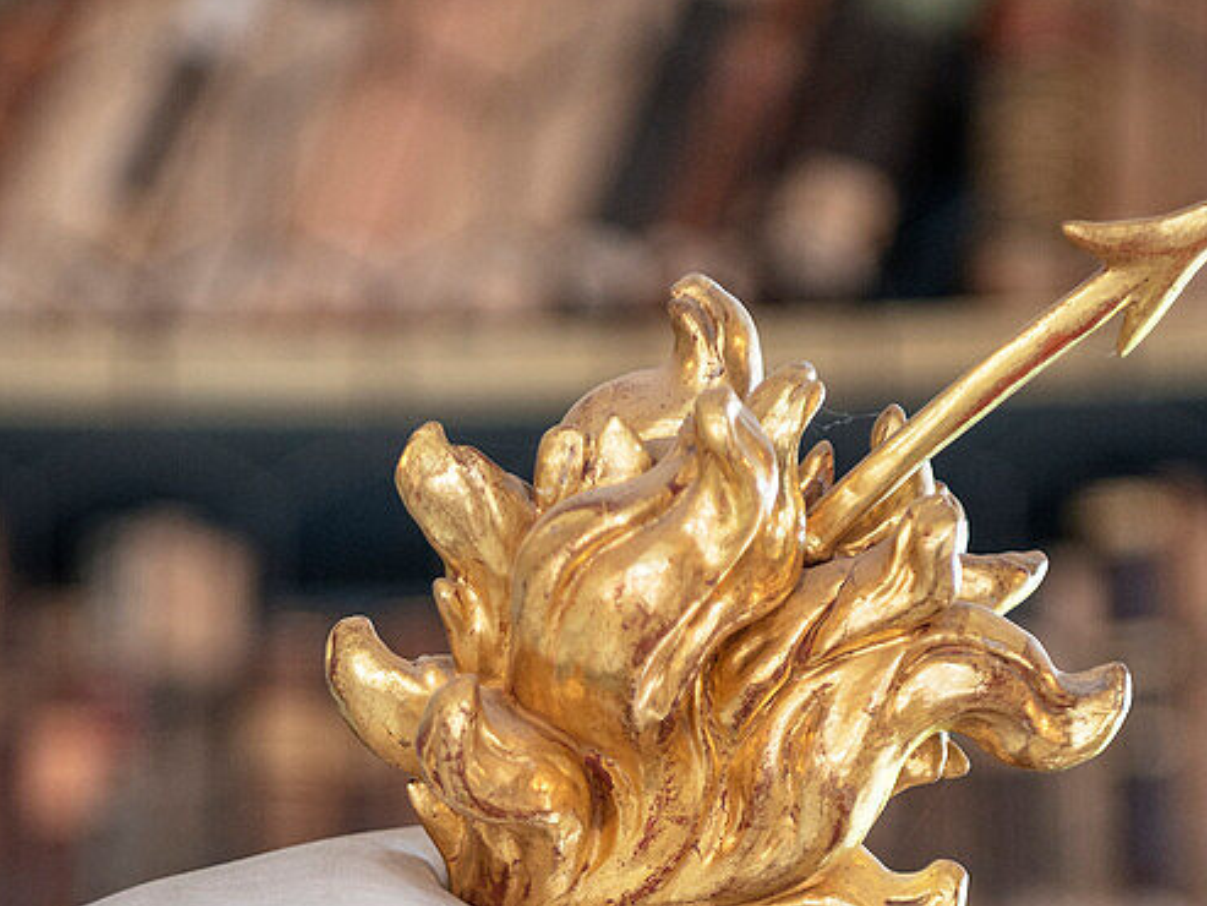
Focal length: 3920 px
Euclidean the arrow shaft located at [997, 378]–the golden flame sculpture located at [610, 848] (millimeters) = 133
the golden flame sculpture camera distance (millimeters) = 864
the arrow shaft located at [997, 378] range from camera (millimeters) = 852
